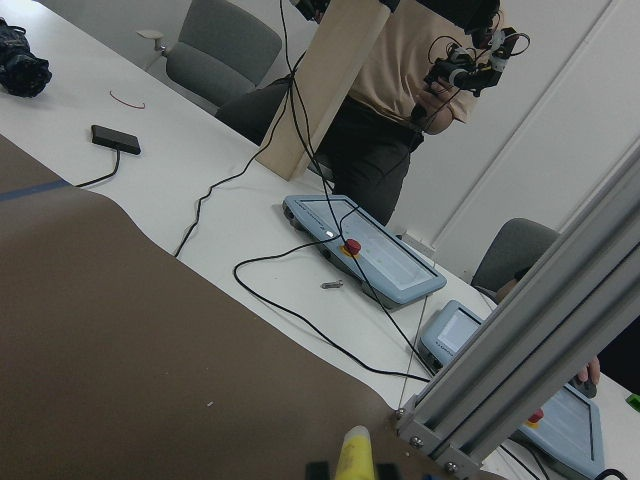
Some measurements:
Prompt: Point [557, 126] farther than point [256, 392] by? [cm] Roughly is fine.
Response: 168 cm.

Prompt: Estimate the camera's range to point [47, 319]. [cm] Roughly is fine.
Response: 30 cm.

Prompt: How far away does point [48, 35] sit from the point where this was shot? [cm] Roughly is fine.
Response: 103 cm.

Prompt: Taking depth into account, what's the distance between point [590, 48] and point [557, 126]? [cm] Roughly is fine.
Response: 32 cm.

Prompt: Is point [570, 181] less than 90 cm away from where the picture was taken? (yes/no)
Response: No.

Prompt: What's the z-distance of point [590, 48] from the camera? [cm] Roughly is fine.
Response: 189 cm.

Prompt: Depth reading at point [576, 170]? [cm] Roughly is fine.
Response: 206 cm.

